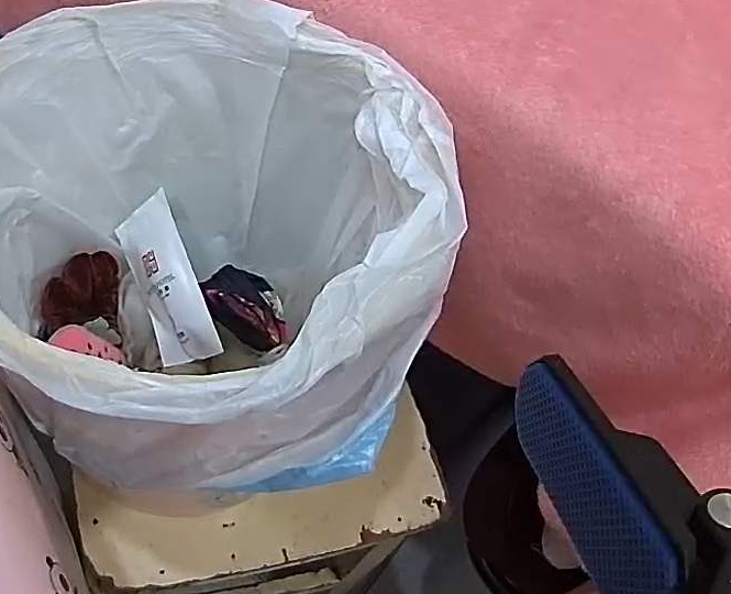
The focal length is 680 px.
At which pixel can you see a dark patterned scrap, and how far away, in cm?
(246, 306), 45.2 cm

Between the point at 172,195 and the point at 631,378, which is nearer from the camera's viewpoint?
the point at 631,378

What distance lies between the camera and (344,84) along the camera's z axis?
0.36 meters

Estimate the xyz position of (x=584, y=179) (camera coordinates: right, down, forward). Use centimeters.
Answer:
(11.0, -5.4, 32.6)

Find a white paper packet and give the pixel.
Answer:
(167, 289)

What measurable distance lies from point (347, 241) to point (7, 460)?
0.23 metres

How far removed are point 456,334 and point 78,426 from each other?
0.26m

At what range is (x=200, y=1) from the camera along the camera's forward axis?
35.3 cm

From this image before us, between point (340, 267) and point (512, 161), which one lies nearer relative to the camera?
point (512, 161)

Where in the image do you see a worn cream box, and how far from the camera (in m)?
[263,520], 0.463 m

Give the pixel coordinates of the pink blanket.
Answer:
(516, 14)

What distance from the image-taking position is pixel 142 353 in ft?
1.52

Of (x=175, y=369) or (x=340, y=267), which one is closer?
(x=340, y=267)

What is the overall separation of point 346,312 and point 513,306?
0.18 metres

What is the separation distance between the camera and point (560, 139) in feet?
1.07

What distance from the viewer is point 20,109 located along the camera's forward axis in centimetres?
32.4

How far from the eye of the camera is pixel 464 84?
339mm

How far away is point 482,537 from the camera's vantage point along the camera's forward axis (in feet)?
1.79

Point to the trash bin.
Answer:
(184, 234)

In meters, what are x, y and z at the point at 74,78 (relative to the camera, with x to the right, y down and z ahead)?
(-0.165, -0.122, 0.349)

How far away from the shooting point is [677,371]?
347 mm

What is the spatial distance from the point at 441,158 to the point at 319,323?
0.10 meters
